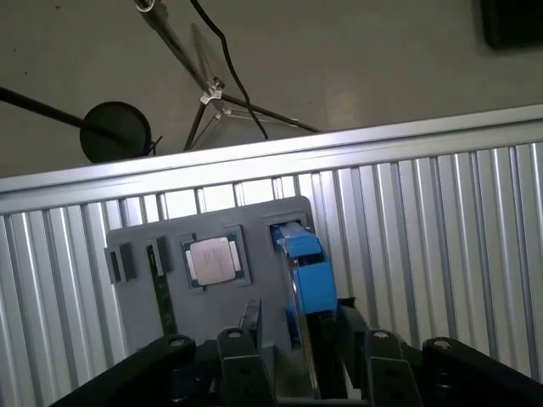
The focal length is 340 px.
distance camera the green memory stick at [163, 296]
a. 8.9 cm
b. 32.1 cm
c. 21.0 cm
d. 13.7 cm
b.
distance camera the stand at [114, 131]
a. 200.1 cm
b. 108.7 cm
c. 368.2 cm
b.
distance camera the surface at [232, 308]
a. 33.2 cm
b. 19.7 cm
a.
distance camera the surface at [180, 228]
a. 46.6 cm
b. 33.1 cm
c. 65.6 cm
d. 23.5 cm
b.
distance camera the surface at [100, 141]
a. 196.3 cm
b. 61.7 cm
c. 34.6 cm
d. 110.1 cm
d.
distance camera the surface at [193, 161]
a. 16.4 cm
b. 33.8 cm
b.
